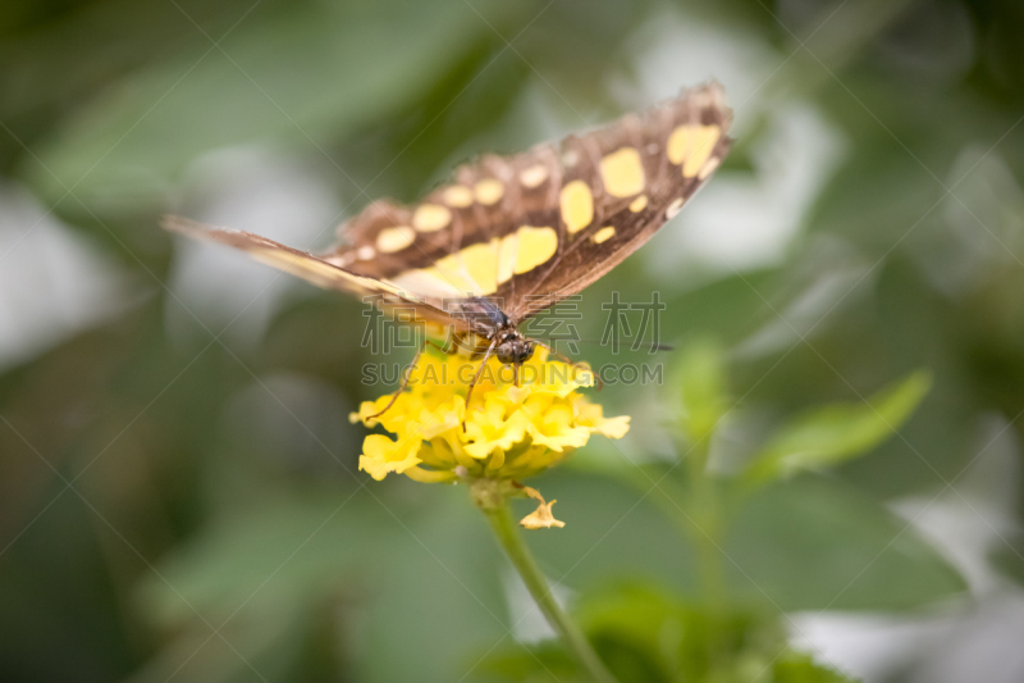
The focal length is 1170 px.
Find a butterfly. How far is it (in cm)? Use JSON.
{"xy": [516, 226], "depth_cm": 14.5}
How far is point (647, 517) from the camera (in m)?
0.15
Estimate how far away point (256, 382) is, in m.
0.18
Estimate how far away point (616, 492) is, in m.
0.15
